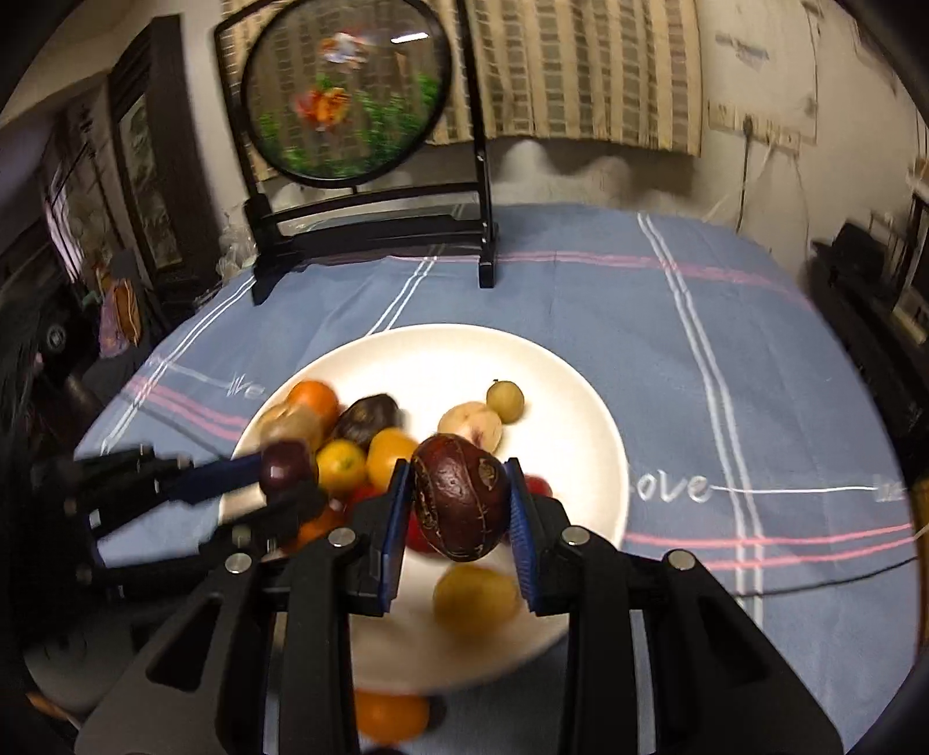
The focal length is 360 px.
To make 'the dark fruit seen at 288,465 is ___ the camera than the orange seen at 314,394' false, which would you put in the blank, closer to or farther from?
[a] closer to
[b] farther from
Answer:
[b]
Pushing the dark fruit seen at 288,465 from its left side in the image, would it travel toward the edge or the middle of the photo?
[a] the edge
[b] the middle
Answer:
[b]
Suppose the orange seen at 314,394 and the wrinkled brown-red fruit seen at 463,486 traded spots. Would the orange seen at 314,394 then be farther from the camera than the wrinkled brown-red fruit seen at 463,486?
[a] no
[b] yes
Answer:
[a]
